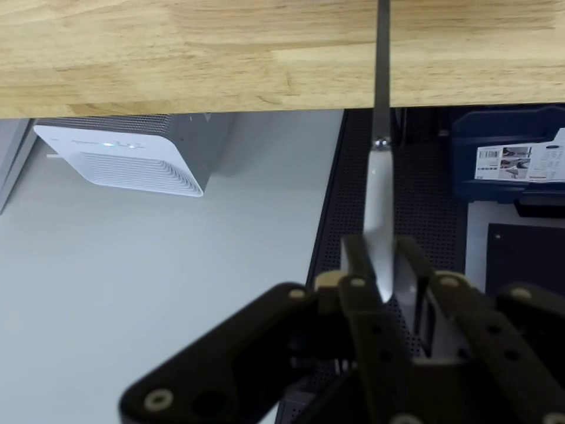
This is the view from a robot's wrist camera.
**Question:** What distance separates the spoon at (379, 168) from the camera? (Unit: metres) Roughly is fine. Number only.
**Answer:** 0.16

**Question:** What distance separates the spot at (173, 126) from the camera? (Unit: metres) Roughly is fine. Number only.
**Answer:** 0.92

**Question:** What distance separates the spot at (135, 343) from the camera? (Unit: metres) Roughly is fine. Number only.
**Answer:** 1.00

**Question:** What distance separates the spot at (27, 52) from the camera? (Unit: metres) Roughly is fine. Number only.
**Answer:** 0.44

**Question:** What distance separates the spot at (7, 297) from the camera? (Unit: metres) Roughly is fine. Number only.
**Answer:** 1.16

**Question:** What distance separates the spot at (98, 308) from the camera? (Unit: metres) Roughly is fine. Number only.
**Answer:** 1.07

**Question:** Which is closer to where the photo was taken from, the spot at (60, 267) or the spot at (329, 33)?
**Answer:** spot at (329, 33)

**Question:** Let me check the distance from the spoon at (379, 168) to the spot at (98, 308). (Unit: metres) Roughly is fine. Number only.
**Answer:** 1.06

